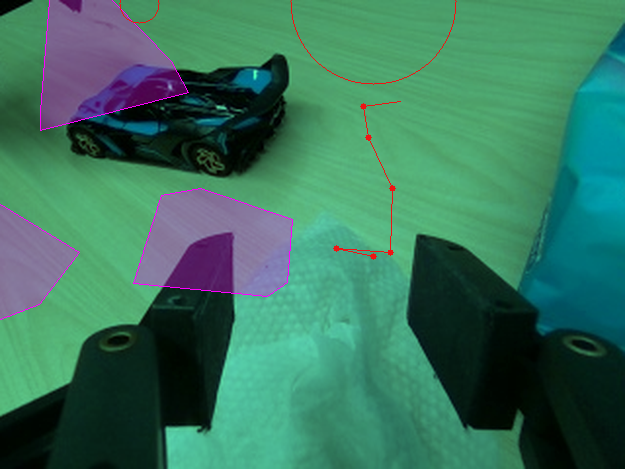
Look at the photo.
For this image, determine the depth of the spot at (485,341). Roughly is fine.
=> 7 cm
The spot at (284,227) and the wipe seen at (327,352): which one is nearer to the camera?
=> the wipe seen at (327,352)
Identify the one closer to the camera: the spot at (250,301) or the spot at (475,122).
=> the spot at (250,301)
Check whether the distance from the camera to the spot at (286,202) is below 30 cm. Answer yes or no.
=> yes
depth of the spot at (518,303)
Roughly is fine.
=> 7 cm
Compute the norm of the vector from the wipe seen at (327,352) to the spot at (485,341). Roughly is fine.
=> 8 cm
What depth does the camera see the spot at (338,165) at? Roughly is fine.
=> 22 cm
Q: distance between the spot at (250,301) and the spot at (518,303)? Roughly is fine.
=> 11 cm
